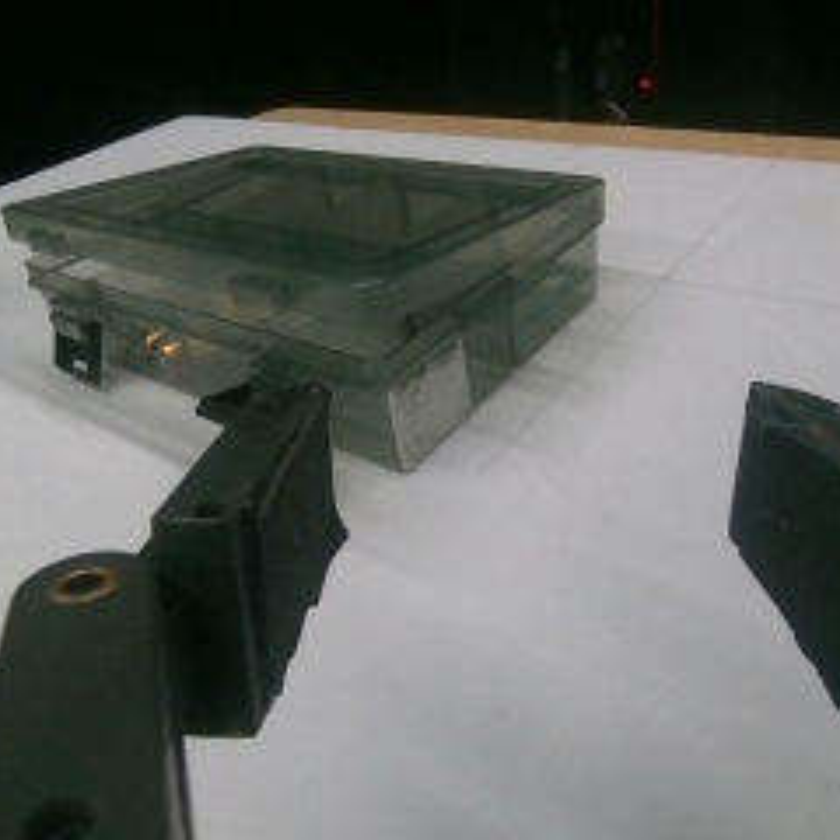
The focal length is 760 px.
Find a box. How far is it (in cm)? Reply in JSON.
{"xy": [267, 267], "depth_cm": 21.5}
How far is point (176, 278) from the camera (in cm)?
24.4
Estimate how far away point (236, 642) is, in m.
0.071
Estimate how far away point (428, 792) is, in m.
0.150
